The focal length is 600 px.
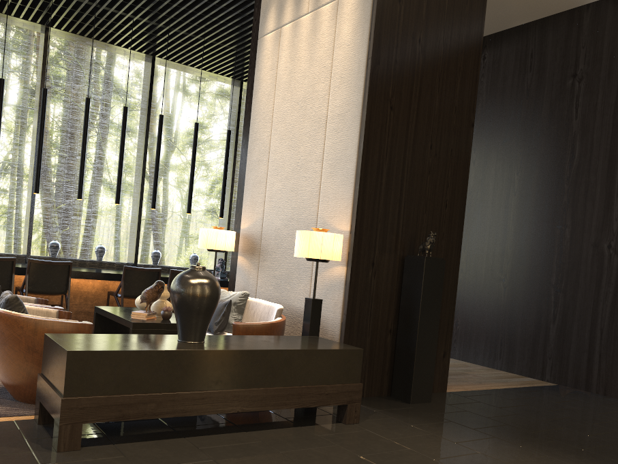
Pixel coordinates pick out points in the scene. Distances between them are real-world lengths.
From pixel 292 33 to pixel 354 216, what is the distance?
218cm

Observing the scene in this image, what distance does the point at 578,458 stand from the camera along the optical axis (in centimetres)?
371

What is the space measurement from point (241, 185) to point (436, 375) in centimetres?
286

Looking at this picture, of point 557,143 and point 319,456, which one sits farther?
point 557,143

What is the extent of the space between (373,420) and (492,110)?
4.90m

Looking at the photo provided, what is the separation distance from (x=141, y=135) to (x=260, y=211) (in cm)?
408

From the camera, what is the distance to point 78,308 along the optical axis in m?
7.60

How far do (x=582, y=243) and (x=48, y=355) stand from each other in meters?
5.40

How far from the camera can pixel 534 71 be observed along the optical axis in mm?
7241

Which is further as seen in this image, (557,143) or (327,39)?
(557,143)

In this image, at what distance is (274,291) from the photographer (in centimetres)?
579

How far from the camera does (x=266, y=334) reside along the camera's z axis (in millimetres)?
4767

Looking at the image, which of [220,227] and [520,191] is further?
[520,191]

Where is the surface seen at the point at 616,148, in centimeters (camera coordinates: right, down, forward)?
(318, -86, 628)

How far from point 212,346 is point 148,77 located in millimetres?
6805

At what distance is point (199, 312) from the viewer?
11.9ft

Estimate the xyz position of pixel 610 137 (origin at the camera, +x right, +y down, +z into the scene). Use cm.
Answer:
(315, -98, 634)

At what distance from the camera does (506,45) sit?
7.64 meters

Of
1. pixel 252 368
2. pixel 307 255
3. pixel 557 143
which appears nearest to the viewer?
pixel 252 368

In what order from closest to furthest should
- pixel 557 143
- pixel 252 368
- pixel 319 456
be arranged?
1. pixel 319 456
2. pixel 252 368
3. pixel 557 143

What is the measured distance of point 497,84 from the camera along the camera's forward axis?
25.2 feet

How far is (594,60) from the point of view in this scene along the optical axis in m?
6.61

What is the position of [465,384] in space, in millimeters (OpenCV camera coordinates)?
(1571, 1534, 5952)
